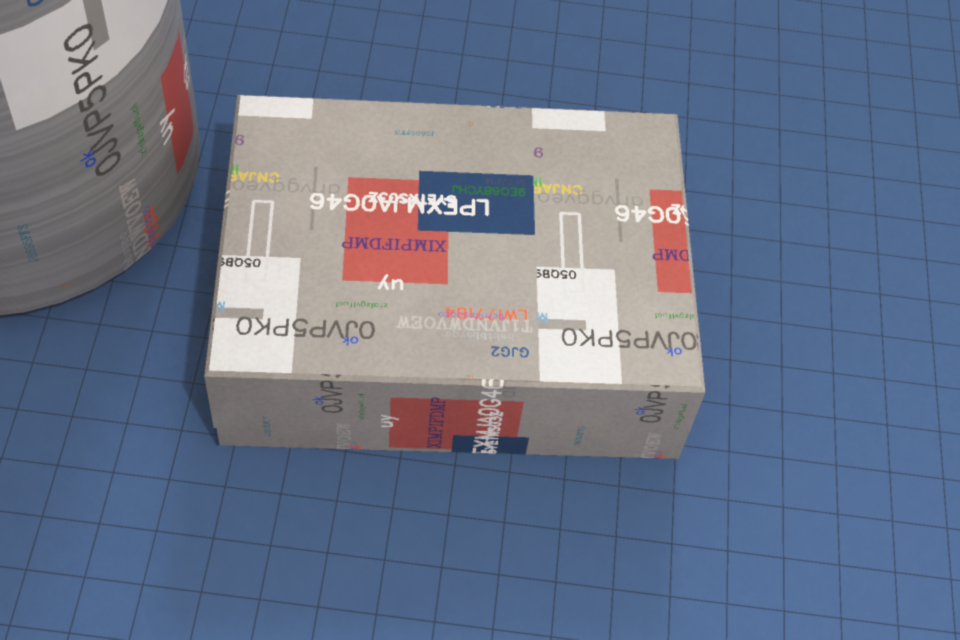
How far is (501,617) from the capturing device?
25.7cm

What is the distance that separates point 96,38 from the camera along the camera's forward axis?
23.5cm

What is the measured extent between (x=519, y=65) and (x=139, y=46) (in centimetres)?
10.6

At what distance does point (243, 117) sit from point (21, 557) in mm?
92

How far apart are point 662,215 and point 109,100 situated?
0.10m

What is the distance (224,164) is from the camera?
1.009ft

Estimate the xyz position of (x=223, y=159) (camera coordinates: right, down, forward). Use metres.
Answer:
(-0.055, -0.034, 0.308)

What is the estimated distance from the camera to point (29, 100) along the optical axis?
0.23 m

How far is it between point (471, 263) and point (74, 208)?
0.07 m

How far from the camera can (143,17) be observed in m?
0.24

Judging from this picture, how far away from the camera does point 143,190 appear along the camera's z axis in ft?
0.90

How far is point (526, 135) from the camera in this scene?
0.28 metres

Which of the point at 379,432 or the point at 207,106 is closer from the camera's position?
the point at 379,432

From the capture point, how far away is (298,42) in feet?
1.07

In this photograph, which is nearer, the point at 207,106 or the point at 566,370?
the point at 566,370

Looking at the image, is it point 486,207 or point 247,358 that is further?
point 486,207

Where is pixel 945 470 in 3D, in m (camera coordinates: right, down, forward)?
(0.090, 0.029, 0.279)
